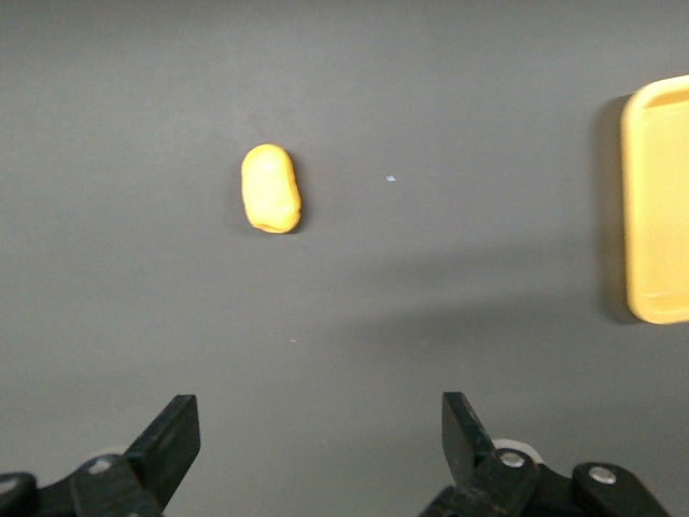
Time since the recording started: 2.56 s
Input: I'm trying to tell which is farther from the camera, the spot at (233, 388) or the potato at pixel (271, 189). Reply in plain English.
Output: Comparing how far the spot at (233, 388) and the potato at pixel (271, 189) are from the camera, the farther is the spot at (233, 388).
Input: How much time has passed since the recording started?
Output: 2.56 s have passed since the recording started.
Input: As seen in the photo, which lies farther from the camera: the spot at (389, 478) or the spot at (627, 67)? Reply in plain English.
Output: Of the pair the spot at (389, 478) and the spot at (627, 67), the one farther out is the spot at (389, 478).
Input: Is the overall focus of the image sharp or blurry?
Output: Sharp
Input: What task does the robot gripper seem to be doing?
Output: It seems to be getting ready to pick up the small, rounded yellow object.
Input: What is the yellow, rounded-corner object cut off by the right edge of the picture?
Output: Tray
Input: Range to the spot at (332, 171), in cm? Reply in plain English.
Output: In this image, the depth of the spot at (332, 171) is roughly 46.6 centimetres.
